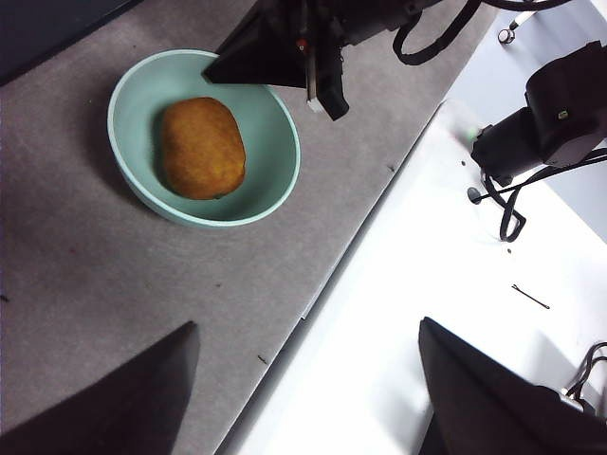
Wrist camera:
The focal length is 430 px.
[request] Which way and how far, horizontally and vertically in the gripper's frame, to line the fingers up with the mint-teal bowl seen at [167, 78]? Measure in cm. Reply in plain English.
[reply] The alignment correction needed for the mint-teal bowl seen at [167, 78] in the tool frame is 9.5 centimeters left and 6.4 centimeters up.
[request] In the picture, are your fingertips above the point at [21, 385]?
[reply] Yes.
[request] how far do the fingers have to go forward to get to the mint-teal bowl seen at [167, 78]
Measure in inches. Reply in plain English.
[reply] The fingertips would come level with the mint-teal bowl seen at [167, 78] after a forward move of 7.7 inches.
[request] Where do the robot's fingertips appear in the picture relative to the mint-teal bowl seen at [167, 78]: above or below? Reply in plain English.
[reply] The robot's fingertips appear below the mint-teal bowl seen at [167, 78] in the picture.
